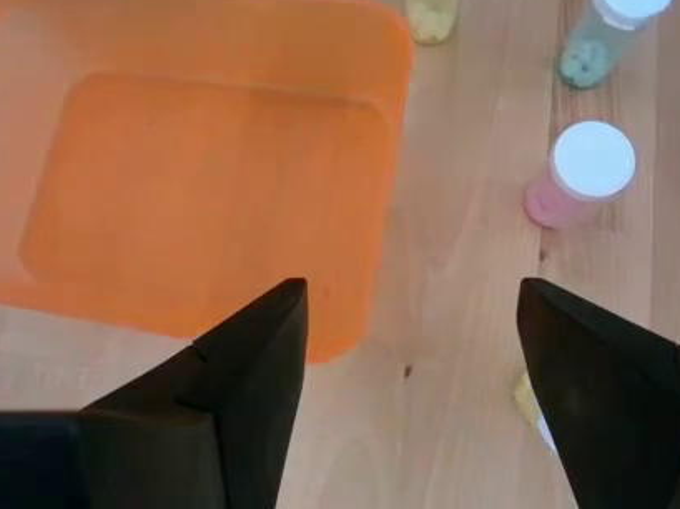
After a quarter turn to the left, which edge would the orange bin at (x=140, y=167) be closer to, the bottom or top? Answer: bottom
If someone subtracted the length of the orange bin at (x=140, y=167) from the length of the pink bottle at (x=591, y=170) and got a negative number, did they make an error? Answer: no
